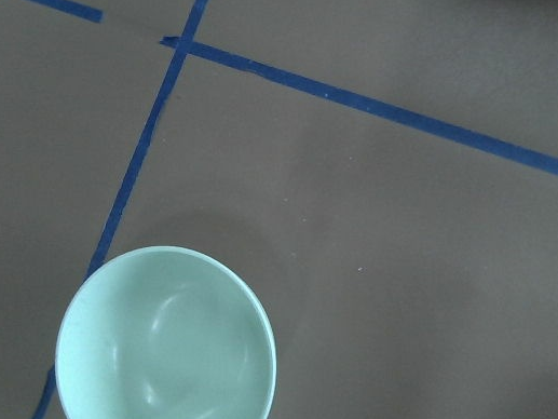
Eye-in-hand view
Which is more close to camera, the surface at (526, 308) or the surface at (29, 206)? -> surface at (526, 308)
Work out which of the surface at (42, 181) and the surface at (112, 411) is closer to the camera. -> surface at (112, 411)
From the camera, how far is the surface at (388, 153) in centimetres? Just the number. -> 32.4
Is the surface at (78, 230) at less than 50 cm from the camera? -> Yes.
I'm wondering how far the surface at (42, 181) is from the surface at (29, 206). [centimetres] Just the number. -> 2.1
